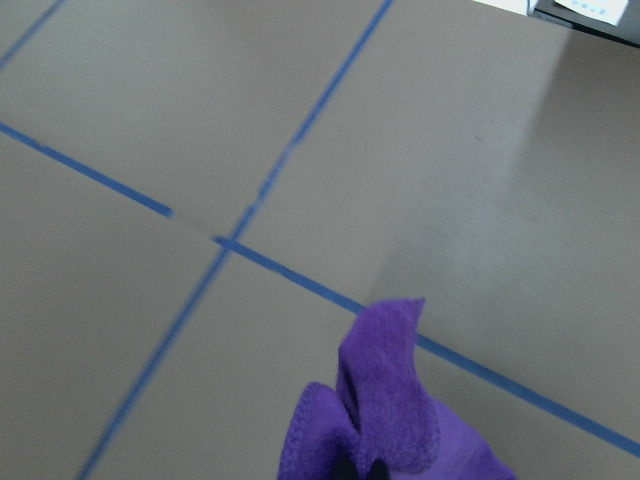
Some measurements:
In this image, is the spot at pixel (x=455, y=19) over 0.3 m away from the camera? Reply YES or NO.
YES.
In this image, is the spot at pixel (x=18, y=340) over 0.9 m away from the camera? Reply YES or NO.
NO.
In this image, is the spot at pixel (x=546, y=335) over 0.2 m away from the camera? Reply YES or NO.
YES.
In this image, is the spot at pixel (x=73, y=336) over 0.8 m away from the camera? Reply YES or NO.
NO.
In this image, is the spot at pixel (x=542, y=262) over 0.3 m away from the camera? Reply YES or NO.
YES.
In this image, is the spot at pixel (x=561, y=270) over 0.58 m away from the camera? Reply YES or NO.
NO.
